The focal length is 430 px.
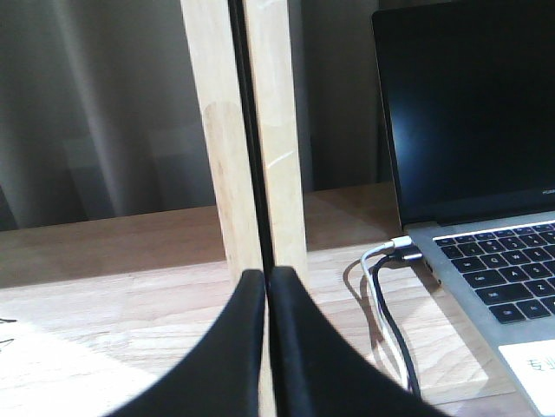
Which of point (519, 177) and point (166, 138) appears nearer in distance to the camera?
point (519, 177)

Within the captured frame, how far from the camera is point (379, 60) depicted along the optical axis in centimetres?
42.7

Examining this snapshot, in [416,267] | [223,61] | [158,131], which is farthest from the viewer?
[158,131]

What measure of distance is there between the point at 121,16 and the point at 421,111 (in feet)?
1.204

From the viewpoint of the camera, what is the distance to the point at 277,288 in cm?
10.2

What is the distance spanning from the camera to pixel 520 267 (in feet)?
1.164

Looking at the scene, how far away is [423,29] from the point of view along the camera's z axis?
1.392 feet

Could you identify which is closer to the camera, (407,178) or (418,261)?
(418,261)

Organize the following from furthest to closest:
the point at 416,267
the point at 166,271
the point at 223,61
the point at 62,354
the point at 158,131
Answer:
1. the point at 158,131
2. the point at 166,271
3. the point at 416,267
4. the point at 62,354
5. the point at 223,61

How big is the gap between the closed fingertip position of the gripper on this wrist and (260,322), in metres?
0.032

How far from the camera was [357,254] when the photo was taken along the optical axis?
41.5 centimetres

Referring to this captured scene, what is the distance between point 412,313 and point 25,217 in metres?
0.516

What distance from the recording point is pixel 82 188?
1.953ft

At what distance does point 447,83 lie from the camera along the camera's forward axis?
0.425 metres

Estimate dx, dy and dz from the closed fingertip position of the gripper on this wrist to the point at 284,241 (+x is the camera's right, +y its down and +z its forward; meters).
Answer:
(0.007, -0.006, 0.081)

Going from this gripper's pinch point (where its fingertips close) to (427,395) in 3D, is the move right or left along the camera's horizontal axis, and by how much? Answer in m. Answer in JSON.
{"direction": "right", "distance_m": 0.104}

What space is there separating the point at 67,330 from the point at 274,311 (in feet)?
1.077

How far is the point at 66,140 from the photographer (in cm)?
57.1

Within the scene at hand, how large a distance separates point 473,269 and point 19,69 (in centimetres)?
55.2

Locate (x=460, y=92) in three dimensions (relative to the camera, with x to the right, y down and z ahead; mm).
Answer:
(190, -96, 426)

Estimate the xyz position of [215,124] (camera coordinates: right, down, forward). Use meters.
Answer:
(-0.022, -0.027, 0.178)

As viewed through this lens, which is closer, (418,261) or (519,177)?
(418,261)

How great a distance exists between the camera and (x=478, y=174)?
427 mm

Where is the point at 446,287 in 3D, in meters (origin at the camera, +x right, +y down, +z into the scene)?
(0.142, 0.078, 0.344)

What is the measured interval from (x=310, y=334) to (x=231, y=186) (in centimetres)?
11.3

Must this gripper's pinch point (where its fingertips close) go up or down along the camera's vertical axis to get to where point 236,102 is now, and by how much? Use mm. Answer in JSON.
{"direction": "up", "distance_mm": 66}

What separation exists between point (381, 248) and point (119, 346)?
242mm
